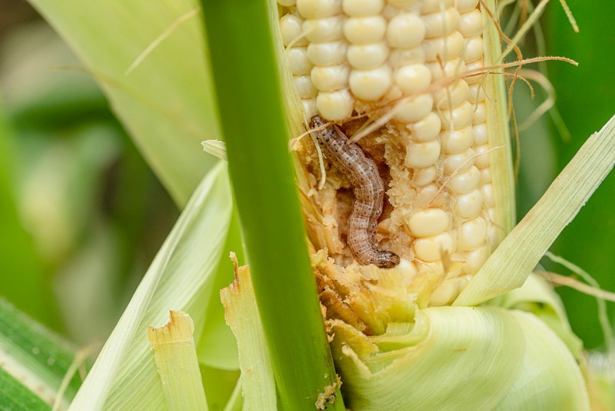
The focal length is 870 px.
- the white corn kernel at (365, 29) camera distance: 6.3 inches
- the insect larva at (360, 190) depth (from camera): 7.0 inches
